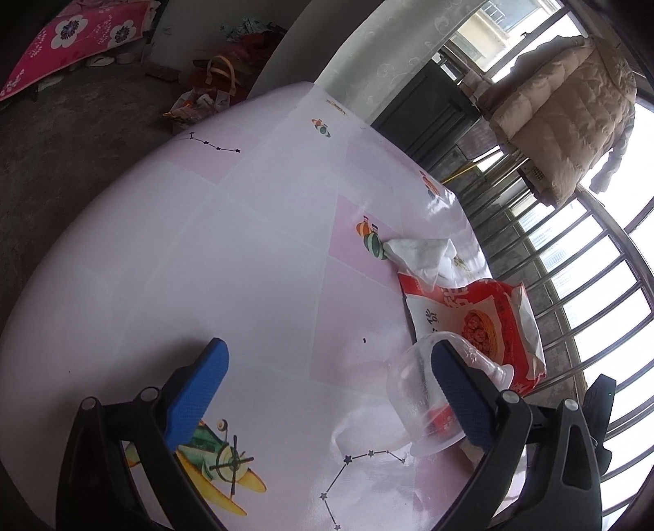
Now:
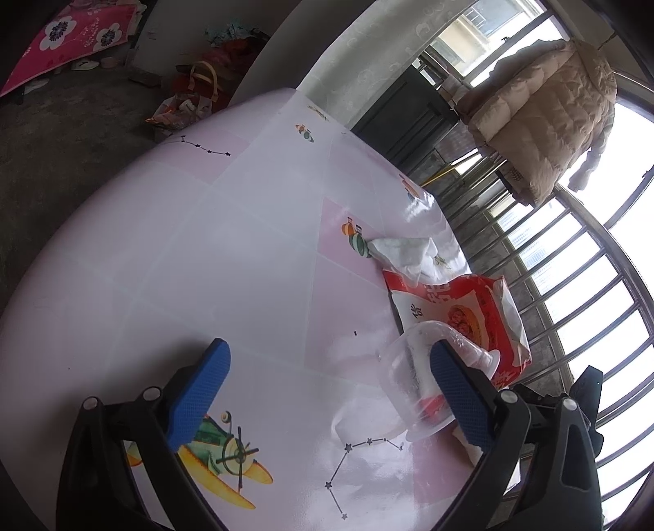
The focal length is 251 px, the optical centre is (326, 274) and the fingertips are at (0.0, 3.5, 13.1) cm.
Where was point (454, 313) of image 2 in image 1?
[471, 318]
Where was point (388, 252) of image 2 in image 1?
[405, 254]
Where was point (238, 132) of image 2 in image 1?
[250, 129]
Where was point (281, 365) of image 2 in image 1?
[283, 373]
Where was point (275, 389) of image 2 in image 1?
[275, 398]
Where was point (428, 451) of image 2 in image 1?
[433, 465]
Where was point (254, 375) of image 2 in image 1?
[253, 383]
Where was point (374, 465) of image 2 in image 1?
[374, 477]
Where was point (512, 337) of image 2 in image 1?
[528, 349]
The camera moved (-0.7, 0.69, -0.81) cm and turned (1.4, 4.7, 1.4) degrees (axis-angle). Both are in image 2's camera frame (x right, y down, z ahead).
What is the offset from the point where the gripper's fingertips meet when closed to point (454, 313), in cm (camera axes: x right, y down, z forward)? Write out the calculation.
In image 1: (471, 318)
Lens distortion: too large to triangulate
Estimated depth ≈ 28.5 cm
Right of the camera ≈ 16.1 cm
Down from the camera ≈ 4.9 cm
Offset = (right, down, depth) - fingertips = (16.1, 4.9, 28.5) - (0.0, 3.5, 13.1) = (16.1, 1.4, 15.4) cm
If I closed now, would that point be between the fingertips? no
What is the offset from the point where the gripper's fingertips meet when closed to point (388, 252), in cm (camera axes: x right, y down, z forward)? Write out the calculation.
In image 1: (405, 254)
Lens distortion: small
Without the rotation = (405, 254) rotated by (-1.4, -4.7, -1.4) degrees = (382, 259)
Disparity in y = 259 - 252 = 7 px, too small to triangulate
Estimated depth ≈ 26.0 cm
Right of the camera ≈ 6.6 cm
Down from the camera ≈ -2.3 cm
Offset = (right, down, depth) - fingertips = (6.6, -2.3, 26.0) - (0.0, 3.5, 13.1) = (6.6, -5.8, 12.9) cm
If I closed now, would that point be between the fingertips? no
